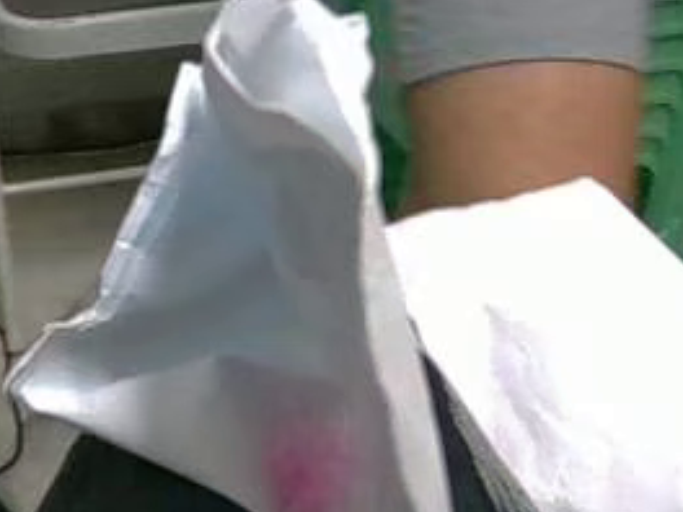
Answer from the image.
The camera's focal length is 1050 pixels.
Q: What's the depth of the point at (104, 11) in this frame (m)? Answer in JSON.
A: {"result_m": 1.017}
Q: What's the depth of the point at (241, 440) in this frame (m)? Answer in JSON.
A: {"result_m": 0.068}
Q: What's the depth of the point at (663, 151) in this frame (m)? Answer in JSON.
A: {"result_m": 0.864}
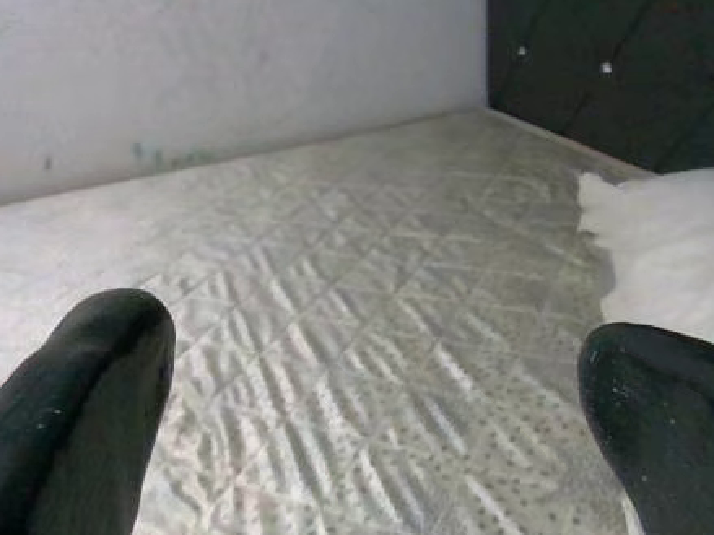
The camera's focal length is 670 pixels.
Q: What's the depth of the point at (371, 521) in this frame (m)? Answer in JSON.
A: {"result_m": 0.545}
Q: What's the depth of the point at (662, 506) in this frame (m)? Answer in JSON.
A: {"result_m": 0.083}
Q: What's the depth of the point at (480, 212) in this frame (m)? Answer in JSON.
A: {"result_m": 1.078}
